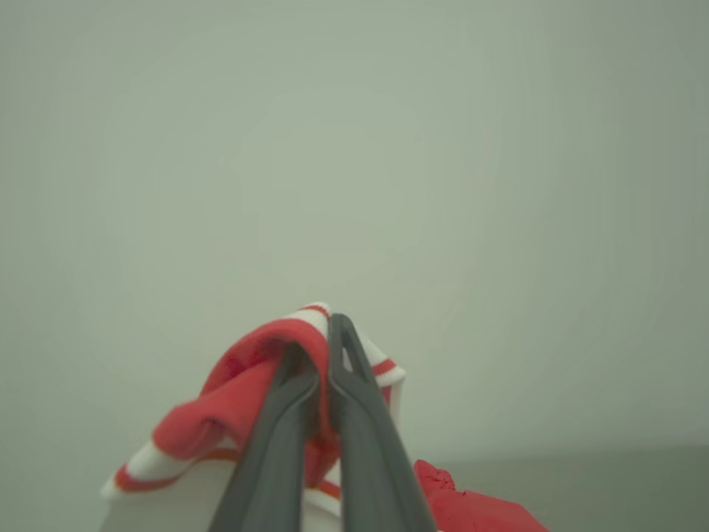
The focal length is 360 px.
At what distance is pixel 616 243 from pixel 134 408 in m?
1.011

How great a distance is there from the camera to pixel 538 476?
79.2cm

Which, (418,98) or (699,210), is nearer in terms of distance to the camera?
(418,98)

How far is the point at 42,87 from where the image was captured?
0.555 metres

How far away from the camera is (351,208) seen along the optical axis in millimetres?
679

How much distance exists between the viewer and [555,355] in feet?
2.601

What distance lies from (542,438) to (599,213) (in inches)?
19.36

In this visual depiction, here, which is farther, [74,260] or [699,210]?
[699,210]

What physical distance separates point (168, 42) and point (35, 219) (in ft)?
1.227

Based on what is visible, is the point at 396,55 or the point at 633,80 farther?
the point at 633,80

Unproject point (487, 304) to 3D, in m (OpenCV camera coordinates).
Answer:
(0.261, 0.078, 0.750)

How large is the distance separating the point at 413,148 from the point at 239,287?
40.5 cm

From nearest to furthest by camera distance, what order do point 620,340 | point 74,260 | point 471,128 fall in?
point 74,260
point 471,128
point 620,340

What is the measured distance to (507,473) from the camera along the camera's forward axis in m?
0.790

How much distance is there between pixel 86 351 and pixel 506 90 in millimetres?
900

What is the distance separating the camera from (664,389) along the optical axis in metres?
0.868

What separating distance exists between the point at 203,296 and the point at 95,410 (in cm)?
29.4

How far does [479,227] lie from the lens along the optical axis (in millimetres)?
732

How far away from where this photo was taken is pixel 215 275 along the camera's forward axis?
0.638 meters

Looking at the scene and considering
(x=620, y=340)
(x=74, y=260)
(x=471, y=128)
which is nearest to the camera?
(x=74, y=260)

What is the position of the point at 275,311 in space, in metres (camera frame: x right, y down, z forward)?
(-0.149, 0.084, 0.666)

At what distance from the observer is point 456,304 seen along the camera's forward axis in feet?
2.422

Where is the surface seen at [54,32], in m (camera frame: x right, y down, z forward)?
(-0.488, -0.382, 0.555)
